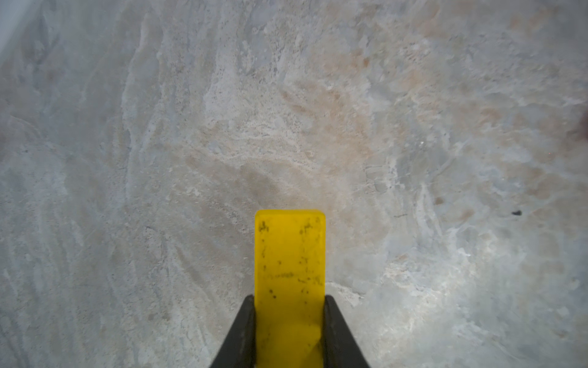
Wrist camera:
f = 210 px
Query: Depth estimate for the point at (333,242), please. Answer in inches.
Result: 5.5 in.
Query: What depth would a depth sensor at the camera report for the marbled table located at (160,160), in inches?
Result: 6.2 in.
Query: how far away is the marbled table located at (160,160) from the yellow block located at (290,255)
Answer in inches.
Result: 5.1 in.
